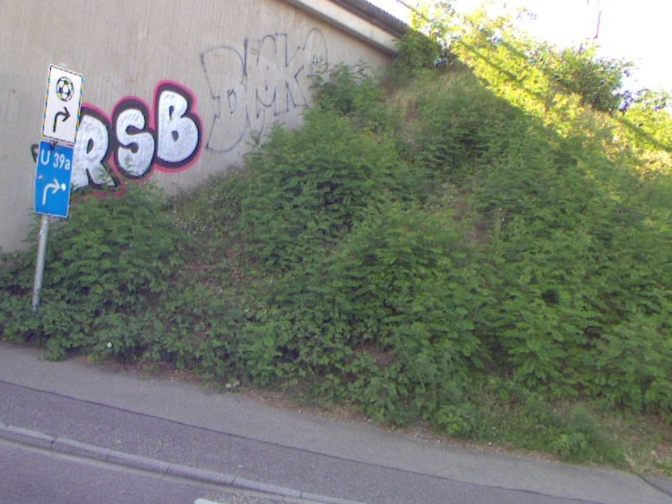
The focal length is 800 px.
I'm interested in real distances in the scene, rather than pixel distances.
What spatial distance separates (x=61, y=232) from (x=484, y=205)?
18.8 ft

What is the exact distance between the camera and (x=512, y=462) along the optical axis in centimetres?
770

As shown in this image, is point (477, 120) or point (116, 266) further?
point (477, 120)

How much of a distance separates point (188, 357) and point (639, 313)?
474 centimetres

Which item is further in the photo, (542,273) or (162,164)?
(162,164)

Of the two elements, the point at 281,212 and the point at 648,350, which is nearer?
the point at 648,350

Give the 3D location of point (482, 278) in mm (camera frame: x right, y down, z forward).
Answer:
(1558, 291, 9315)

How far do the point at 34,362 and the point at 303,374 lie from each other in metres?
2.99

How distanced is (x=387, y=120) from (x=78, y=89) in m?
6.59

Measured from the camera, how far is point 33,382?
7.44m

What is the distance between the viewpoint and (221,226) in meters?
11.8

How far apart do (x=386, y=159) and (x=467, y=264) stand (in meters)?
2.22

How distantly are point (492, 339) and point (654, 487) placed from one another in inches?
90.6

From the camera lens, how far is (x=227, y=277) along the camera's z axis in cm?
1052

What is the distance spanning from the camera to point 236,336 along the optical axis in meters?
9.31

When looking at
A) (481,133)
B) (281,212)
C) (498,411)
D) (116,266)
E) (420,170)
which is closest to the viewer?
(498,411)

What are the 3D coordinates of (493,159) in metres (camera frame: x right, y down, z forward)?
(2.21, -1.29, 12.34)

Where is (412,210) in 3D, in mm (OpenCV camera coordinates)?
(1023, -557, 11606)

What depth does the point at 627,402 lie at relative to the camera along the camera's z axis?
8960 millimetres

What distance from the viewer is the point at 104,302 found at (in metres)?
9.65

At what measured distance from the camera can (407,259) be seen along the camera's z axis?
31.0 feet

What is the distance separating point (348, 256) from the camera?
948 centimetres

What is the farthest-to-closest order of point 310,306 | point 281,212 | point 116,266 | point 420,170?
point 420,170, point 281,212, point 116,266, point 310,306
